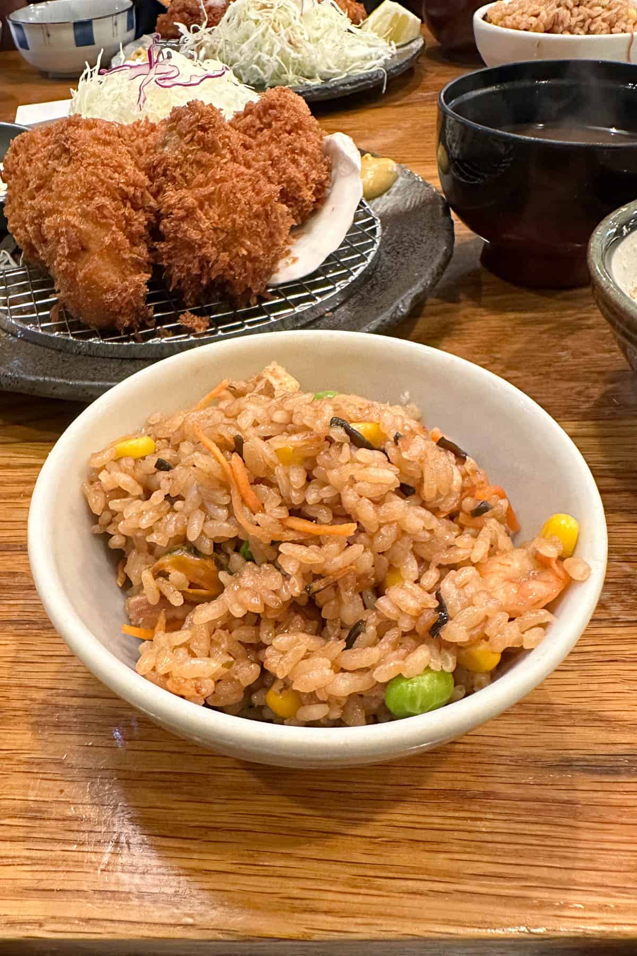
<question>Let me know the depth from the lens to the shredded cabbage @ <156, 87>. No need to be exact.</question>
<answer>41 centimetres</answer>
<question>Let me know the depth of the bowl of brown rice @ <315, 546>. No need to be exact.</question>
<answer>22 centimetres</answer>
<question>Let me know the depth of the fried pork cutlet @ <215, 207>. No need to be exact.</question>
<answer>32 centimetres</answer>
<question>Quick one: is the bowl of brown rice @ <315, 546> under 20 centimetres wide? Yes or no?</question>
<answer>Yes</answer>
